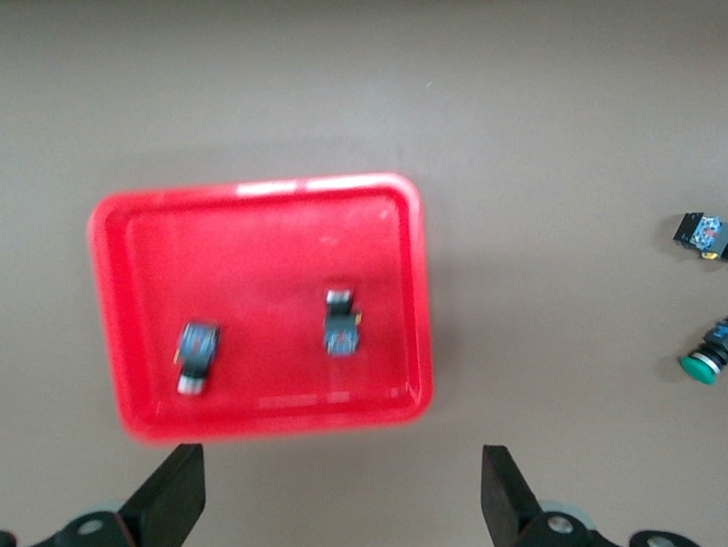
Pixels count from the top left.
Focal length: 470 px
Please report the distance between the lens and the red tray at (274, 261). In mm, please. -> Around 508 millimetres
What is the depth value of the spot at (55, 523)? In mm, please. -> Around 547 millimetres
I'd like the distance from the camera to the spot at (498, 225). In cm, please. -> Around 50.6 centimetres
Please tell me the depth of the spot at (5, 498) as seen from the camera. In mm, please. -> Around 542 millimetres
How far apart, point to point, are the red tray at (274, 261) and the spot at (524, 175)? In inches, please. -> Around 11.1 inches
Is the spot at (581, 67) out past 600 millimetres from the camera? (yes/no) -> No
